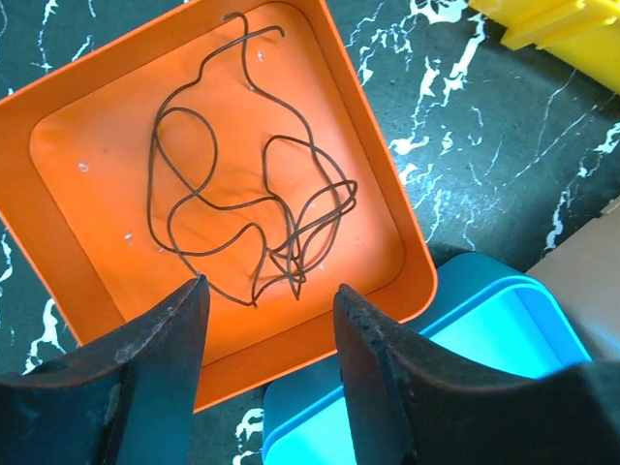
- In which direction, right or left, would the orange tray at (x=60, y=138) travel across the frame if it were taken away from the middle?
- left
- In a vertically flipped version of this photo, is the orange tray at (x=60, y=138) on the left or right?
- left
